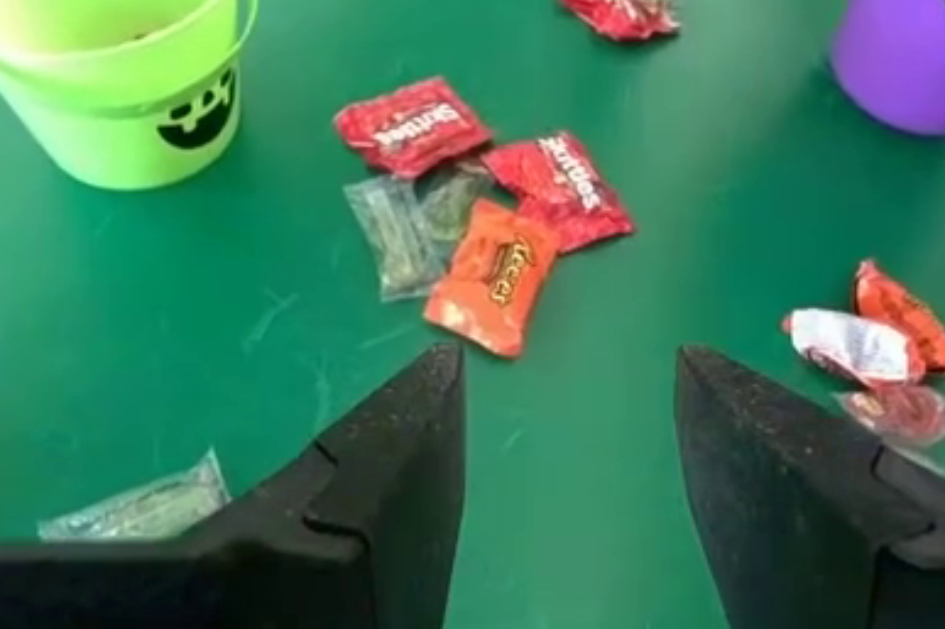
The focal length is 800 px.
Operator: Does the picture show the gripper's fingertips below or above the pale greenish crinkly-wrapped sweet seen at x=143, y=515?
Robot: Above
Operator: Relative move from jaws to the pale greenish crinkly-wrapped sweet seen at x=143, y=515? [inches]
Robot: Left by 6.6 inches; down by 6.9 inches; forward by 7.3 inches
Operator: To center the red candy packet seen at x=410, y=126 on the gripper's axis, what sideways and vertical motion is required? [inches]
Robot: Left by 2.7 inches; down by 1.7 inches
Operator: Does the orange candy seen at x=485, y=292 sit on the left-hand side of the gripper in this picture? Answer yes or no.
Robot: Yes
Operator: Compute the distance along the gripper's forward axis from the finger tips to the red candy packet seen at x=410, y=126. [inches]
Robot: 15.1 inches
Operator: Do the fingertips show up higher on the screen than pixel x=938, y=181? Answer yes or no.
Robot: No
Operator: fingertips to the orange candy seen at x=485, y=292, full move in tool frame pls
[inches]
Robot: Left by 0.8 inches; down by 4.4 inches; forward by 11.2 inches
